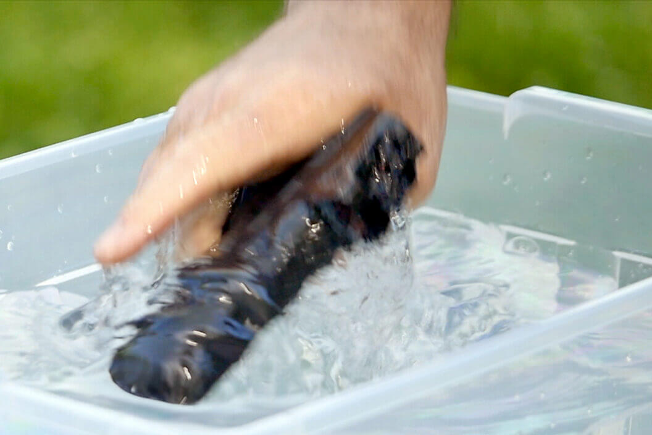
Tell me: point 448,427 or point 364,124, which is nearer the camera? Point 448,427.
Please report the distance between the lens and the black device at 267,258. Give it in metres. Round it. 0.78 meters.
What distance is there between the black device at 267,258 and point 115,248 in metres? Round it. 0.06 meters.
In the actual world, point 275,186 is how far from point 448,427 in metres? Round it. 0.15 meters.
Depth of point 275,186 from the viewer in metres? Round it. 0.82 meters.
